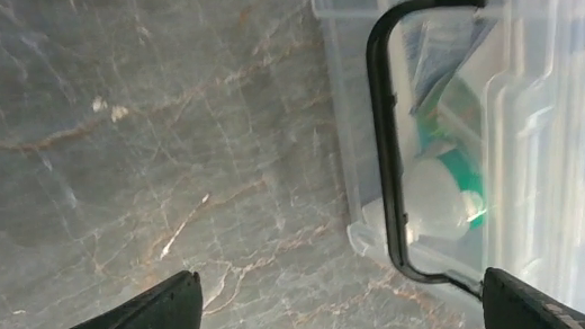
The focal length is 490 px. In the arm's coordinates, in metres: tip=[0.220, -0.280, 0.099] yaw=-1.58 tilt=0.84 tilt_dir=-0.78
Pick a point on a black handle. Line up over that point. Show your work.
Black handle: at (456, 0)
Spot straight below the gripper: (218, 213)
Gap right in the picture ≈ 0.045 m
Gap up in the picture ≈ 0.082 m
Picture right, in the arm's axes = (cos(yaw), sin(yaw)) = (cos(-1.58), sin(-1.58)) = (-0.009, -1.000)
Picture up, in the arm's axes = (-sin(yaw), cos(yaw)) = (1.000, -0.009)
Move = gap right × picture right + gap up × picture up = 0.045 × (-0.009, -1.000) + 0.082 × (1.000, -0.009) = (0.082, -0.046) m
New position = tip + move = (0.220, -0.280) + (0.082, -0.046) = (0.302, -0.326) m
Length of the move = √(0.082² + (-0.046)²) = 0.094 m
Lined up before moving (within 0.02 m)? 0.094 ≥ 0.02, so no
